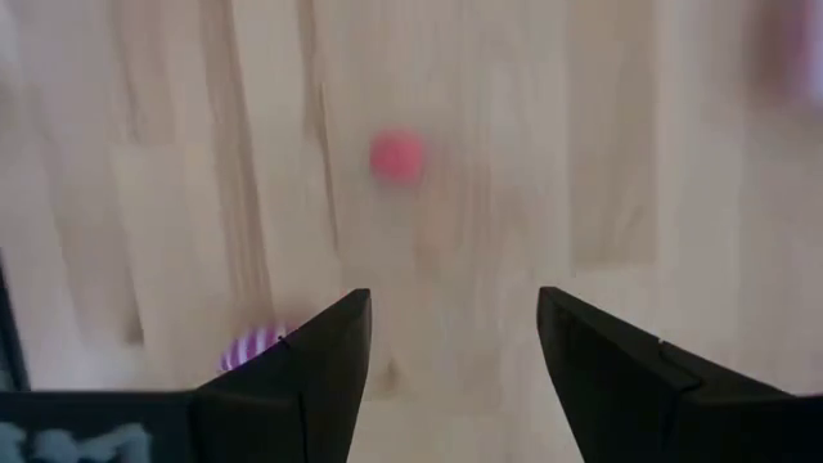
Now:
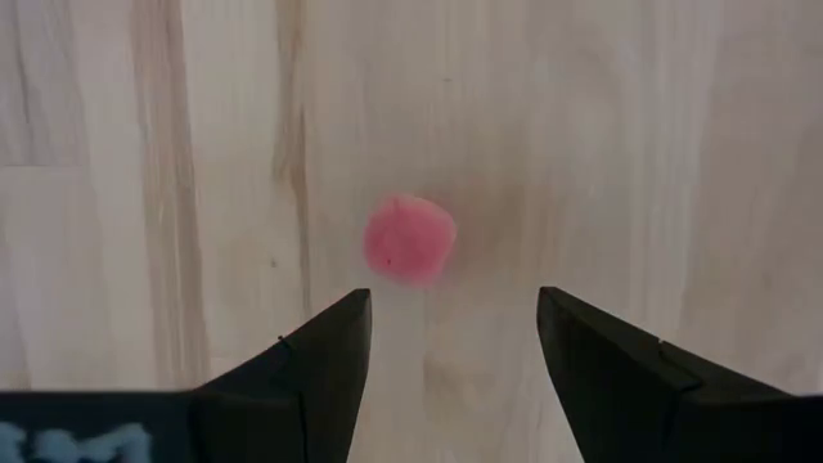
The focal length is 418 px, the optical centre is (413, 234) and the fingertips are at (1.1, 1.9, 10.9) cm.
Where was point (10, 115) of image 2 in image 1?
[119, 107]
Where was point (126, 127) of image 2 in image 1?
[201, 108]
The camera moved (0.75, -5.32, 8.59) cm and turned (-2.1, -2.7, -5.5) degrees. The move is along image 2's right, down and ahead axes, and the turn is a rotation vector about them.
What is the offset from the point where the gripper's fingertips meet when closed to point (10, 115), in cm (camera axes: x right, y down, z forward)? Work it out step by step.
Match in image 1: (119, 107)
Lens distortion: small
Corrected for the turn = (119, 107) rotated by (2.1, 2.7, 5.5) degrees = (158, 68)
Shift in x = 158 - 10 = 148 px
Pixels from centre = 158 - 413 = -255 px
Depth = (focal length · move right - pixels from centre · move ahead) / shift = (418 · 0.75 - (-255) · 8.59) / 148 = (313.5 - (-2190.45)) / 148 = 2503.95 / 148 = 16.9 cm
Right of the camera ≈ -16.5 cm
Down from the camera ≈ -4.9 cm
Offset = (right, down, depth) - fingertips = (-16.5, -4.9, 16.9) - (1.1, 1.9, 10.9) = (-17.6, -6.8, 6.0) cm
Between the fingers? no
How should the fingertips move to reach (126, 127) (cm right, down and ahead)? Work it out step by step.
Match in image 1: (201, 108)
Lens distortion: small
Corrected for the turn = (201, 108) rotated by (2.1, 2.7, 5.5) degrees = (236, 75)
Shift in x = 236 - 126 = 110 px
Pixels from centre = 236 - 413 = -177 px
Depth = (focal length · move right - pixels from centre · move ahead) / shift = (418 · 0.75 - (-177) · 8.59) / 110 = (313.5 - (-1520.43)) / 110 = 1833.93 / 110 = 16.7 cm
Right of the camera ≈ -11.7 cm
Down from the camera ≈ -4.3 cm
Offset = (right, down, depth) - fingertips = (-11.7, -4.3, 16.7) - (1.1, 1.9, 10.9) = (-12.8, -6.2, 5.8) cm
Between the fingers? no
